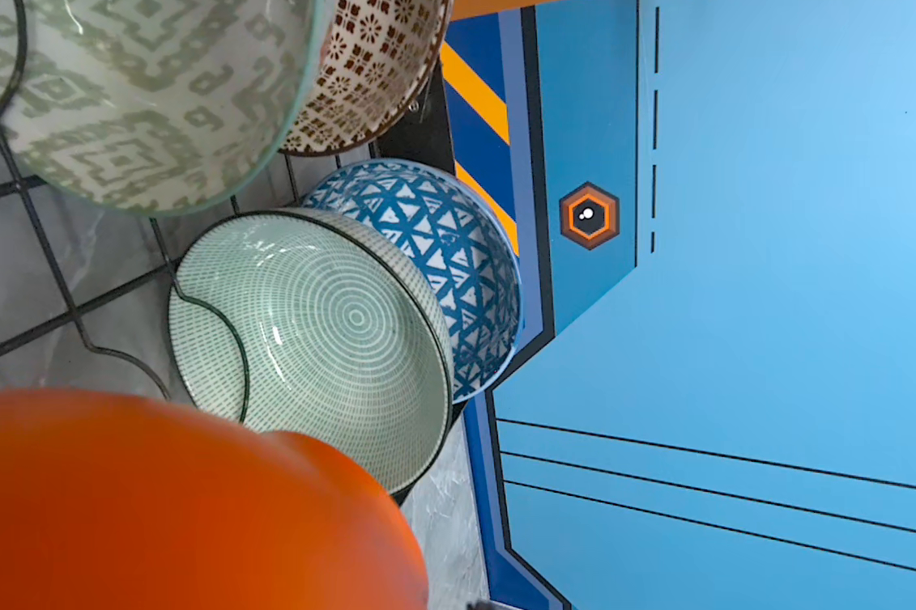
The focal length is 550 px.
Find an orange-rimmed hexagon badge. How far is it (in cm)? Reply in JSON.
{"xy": [587, 212], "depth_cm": 39.8}
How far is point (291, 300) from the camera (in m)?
0.225
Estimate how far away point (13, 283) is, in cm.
16.9
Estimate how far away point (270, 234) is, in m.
0.190
